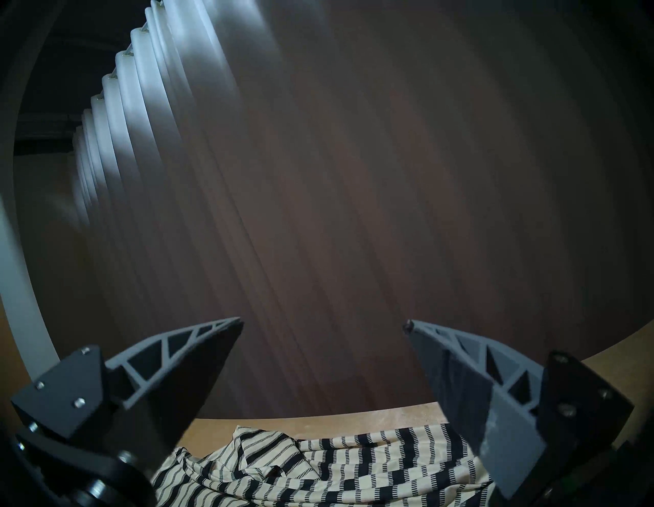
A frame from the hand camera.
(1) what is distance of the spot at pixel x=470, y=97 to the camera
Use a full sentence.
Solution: The image puts the spot at pixel x=470, y=97 at a depth of 62.5 centimeters.
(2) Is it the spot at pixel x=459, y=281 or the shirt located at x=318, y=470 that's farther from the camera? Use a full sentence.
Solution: Comparing how far the spot at pixel x=459, y=281 and the shirt located at x=318, y=470 are from the camera, the farther is the spot at pixel x=459, y=281.
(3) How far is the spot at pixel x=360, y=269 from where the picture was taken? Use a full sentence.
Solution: The image puts the spot at pixel x=360, y=269 at a depth of 87.3 centimeters.
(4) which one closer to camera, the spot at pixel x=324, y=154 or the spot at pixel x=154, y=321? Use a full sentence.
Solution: Looking at the spot at pixel x=324, y=154 and the spot at pixel x=154, y=321, what sits nearer the lens is the spot at pixel x=324, y=154.
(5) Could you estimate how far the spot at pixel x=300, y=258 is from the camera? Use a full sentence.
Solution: The camera sees the spot at pixel x=300, y=258 at a depth of 96.4 centimeters.
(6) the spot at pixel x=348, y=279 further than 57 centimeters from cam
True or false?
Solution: True.
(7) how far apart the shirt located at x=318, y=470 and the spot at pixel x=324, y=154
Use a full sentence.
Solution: Going straight from the shirt located at x=318, y=470 to the spot at pixel x=324, y=154 covers 82.6 centimeters.
